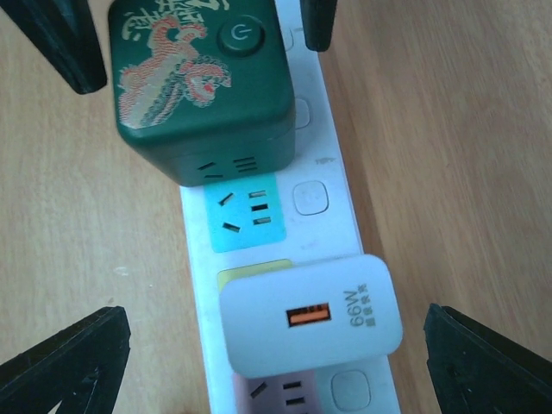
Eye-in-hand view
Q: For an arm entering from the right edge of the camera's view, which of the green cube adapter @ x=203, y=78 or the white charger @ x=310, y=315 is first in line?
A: the white charger
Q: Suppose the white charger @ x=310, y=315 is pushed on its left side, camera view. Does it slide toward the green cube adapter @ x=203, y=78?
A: no
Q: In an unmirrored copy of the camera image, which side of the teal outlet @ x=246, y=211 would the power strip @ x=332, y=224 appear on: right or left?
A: right
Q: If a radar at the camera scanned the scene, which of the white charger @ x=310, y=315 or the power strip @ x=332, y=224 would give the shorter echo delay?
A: the white charger
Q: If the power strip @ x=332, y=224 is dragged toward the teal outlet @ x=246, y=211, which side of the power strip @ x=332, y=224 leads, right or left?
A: left
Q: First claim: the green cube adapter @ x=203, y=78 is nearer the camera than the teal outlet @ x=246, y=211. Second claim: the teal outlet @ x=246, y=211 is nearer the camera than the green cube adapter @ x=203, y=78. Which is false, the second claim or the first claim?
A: the second claim
